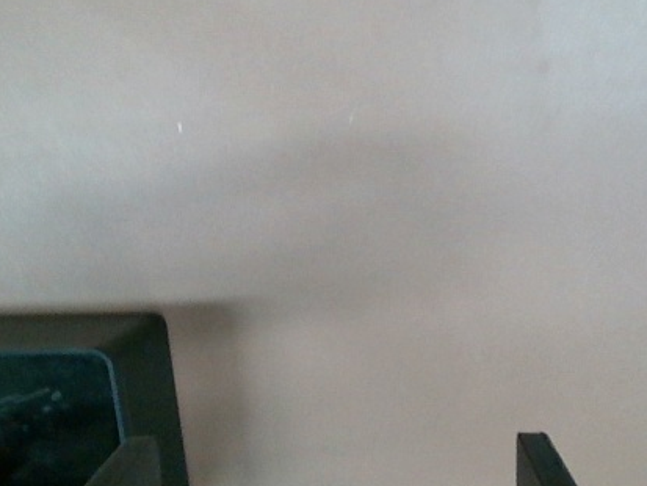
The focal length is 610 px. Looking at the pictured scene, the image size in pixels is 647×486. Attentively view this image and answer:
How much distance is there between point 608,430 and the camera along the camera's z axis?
48.0 cm

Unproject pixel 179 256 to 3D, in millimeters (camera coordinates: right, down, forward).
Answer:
(-122, 11, 530)

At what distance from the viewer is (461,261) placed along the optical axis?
477mm

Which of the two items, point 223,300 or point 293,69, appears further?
point 223,300

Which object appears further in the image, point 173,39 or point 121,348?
point 173,39

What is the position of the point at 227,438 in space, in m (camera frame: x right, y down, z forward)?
(-0.085, 0.175, 0.560)

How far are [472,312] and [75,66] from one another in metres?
0.381

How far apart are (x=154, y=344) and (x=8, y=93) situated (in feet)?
0.803

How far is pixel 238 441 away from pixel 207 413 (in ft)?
0.124

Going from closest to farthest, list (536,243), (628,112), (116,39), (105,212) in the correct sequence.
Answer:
1. (628,112)
2. (536,243)
3. (116,39)
4. (105,212)

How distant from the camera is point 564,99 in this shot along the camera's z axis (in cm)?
43.2

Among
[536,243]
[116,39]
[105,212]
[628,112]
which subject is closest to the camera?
[628,112]

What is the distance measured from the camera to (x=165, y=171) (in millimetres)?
514

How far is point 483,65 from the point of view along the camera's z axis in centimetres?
43.9

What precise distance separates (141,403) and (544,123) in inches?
14.55

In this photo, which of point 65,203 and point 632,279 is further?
point 65,203

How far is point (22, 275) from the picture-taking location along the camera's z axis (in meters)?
0.567

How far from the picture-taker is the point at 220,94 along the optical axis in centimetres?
48.9

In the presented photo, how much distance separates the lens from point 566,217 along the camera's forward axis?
0.451 meters

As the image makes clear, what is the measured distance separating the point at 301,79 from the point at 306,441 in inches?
12.22

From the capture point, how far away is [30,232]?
55.5cm

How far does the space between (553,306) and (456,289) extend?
78 mm

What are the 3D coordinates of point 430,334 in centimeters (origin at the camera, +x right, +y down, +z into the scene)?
(8.8, 7.5, 49.6)
